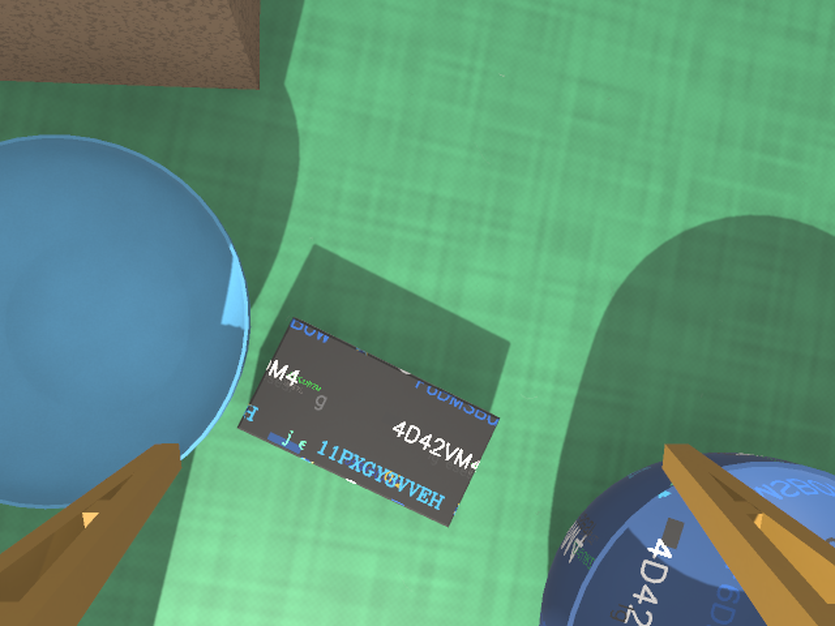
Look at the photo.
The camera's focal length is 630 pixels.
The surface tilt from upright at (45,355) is 90 deg.
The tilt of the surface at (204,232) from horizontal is 48 deg.
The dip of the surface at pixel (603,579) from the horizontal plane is 0 deg.
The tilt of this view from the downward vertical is 6 deg.
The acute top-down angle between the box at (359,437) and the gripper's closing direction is 26 deg.
